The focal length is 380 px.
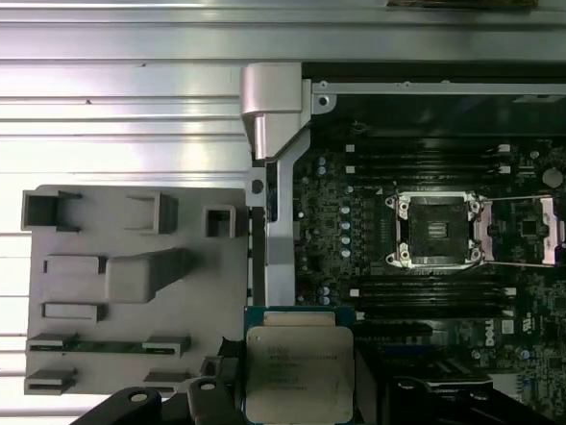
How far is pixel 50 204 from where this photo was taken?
0.367m

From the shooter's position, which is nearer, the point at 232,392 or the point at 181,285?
the point at 232,392

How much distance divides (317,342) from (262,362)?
2.3 cm

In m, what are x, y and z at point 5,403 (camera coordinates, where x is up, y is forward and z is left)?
(-0.193, 0.376, 0.281)

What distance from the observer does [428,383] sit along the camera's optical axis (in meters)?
0.114

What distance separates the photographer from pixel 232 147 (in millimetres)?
391

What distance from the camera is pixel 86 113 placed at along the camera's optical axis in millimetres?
389

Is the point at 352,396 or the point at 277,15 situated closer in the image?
the point at 352,396

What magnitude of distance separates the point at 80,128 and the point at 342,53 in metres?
0.284

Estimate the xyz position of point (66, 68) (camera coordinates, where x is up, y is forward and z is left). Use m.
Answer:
(0.150, 0.390, 0.226)

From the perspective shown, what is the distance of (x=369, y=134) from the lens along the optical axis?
14.46 inches

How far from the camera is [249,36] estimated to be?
0.395 m

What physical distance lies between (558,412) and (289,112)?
0.394m

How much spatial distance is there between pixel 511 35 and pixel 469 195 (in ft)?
0.612

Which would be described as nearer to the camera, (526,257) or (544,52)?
(526,257)

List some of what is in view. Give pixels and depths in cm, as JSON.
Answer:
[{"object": "cpu", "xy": [299, 363], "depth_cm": 15.0}, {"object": "open socket", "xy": [436, 230], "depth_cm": 37.2}]

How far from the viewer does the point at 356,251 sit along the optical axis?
37.1 centimetres

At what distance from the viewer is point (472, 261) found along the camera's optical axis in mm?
370
